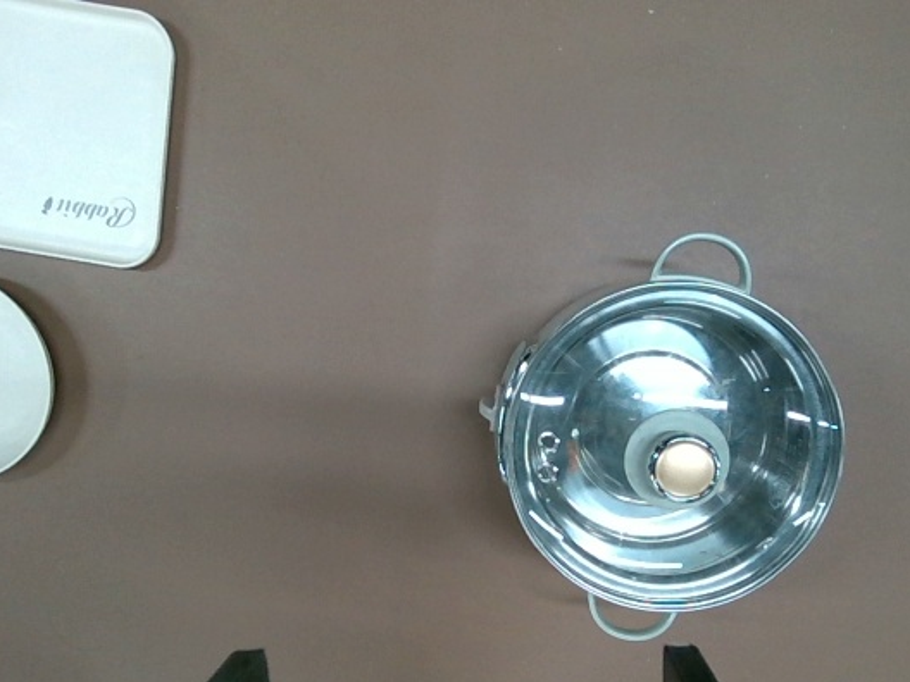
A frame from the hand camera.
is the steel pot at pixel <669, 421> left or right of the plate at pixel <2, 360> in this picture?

Right

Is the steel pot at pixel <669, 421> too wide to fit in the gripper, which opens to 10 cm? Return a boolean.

True

